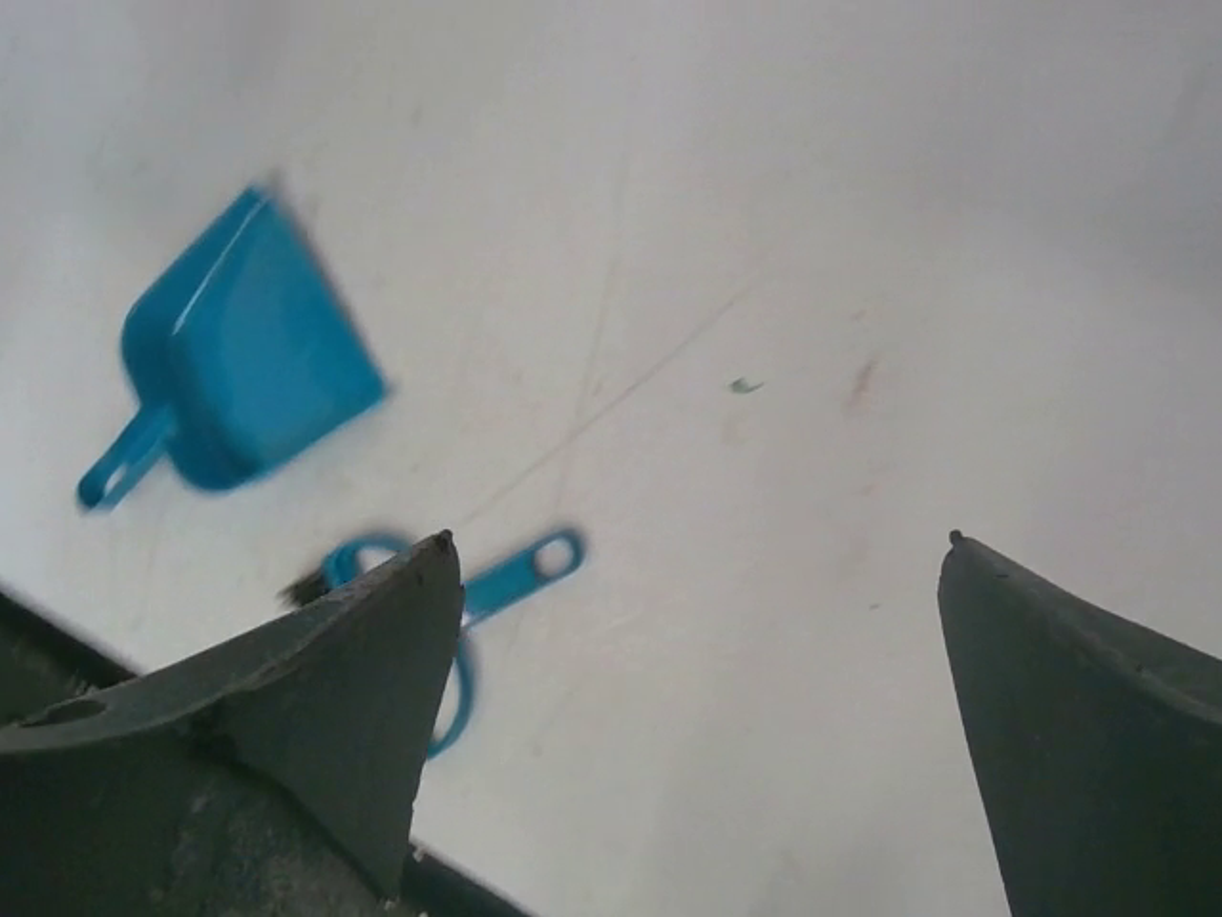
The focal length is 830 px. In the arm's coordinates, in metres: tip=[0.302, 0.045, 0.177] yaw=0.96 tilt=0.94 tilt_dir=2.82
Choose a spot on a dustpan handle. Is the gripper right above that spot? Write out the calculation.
Dustpan handle: pixel (138, 447)
Going straight down, the gripper lands at: (867, 499)
Offset right in the picture ≈ -0.378 m
Offset up in the picture ≈ 0.020 m
Picture right, in the arm's axes = (cos(yaw), sin(yaw)) = (cos(0.96), sin(0.96)) = (0.574, 0.819)
Picture up, in the arm's axes = (-sin(yaw), cos(yaw)) = (-0.819, 0.574)
Move = offset right × picture right + offset up × picture up = -0.378 × (0.574, 0.819) + 0.020 × (-0.819, 0.574) = (-0.233, -0.298) m
New position = tip + move = (0.302, 0.045) + (-0.233, -0.298) = (0.069, -0.253) m
Distance to move = √((-0.233)² + (-0.298)²) = 0.378 m
Lined up (within 0.02 m)? 0.378 ≥ 0.02, so no
